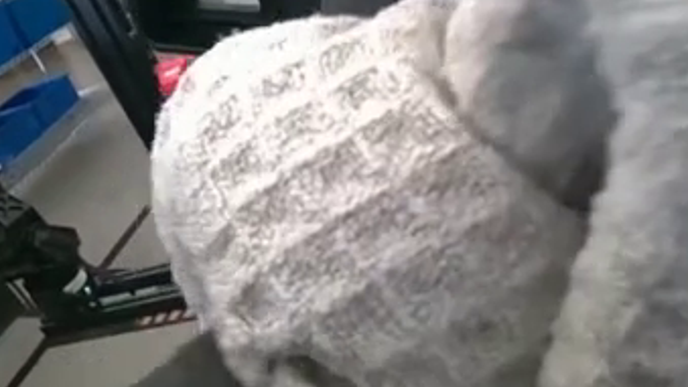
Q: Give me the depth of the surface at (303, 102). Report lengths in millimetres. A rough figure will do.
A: Somewhere near 74 millimeters.
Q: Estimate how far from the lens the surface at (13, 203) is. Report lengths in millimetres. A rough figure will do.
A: It's roughly 731 millimeters from the lens.
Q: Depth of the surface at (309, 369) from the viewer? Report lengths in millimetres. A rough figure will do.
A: Looks like 72 millimeters.
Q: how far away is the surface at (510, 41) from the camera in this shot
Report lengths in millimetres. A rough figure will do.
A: Depth: 63 millimeters.
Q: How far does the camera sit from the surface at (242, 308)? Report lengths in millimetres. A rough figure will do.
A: Roughly 73 millimeters from the viewpoint.
